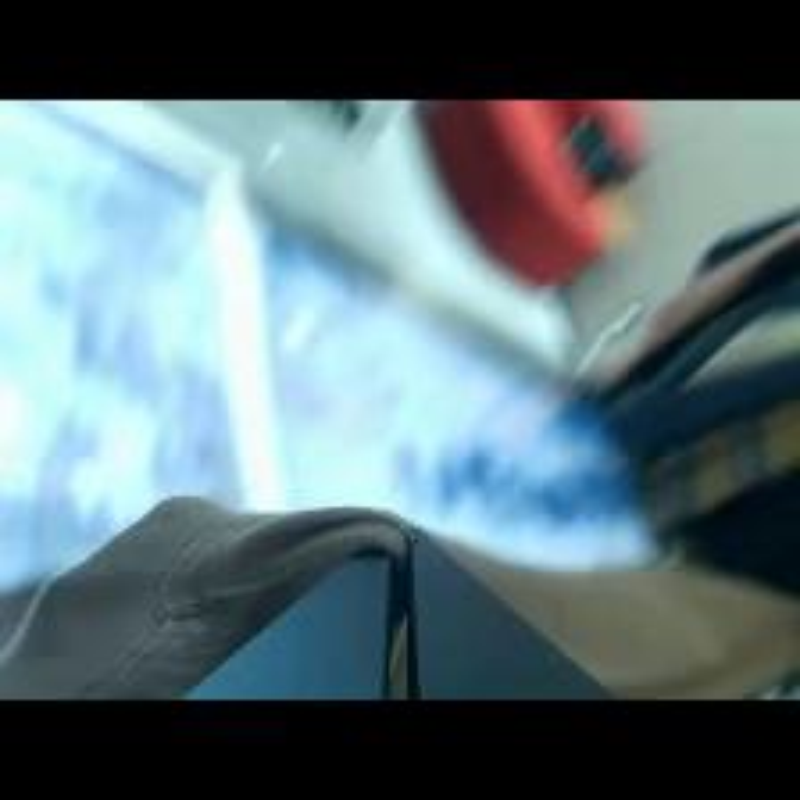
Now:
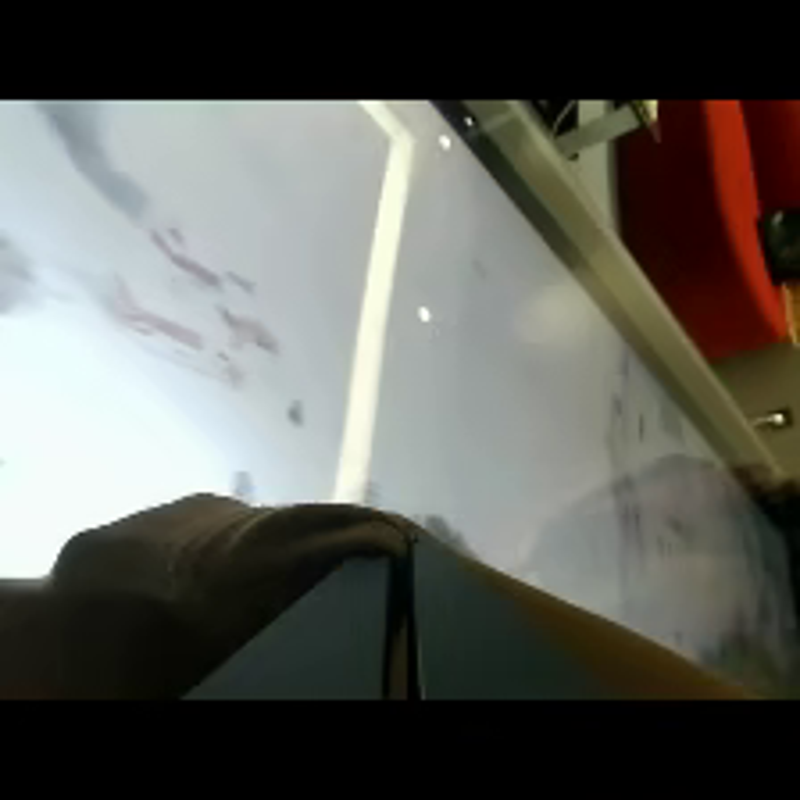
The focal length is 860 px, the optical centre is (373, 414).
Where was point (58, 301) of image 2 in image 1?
out of view
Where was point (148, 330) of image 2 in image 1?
out of view
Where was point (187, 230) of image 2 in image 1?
out of view
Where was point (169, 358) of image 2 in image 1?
out of view
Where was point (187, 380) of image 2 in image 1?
out of view
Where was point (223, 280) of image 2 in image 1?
out of view
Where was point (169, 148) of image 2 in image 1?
out of view
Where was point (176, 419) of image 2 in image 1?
out of view
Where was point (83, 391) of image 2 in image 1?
out of view
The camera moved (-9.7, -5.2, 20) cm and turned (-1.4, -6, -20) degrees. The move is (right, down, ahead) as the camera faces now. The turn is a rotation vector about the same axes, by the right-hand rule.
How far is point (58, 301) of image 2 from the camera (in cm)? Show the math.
In image 1: out of view, so can't triangulate
Estimated depth ≈ 32.8 cm
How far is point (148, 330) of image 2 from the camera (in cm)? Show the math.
In image 1: out of view, so can't triangulate
Estimated depth ≈ 36.0 cm
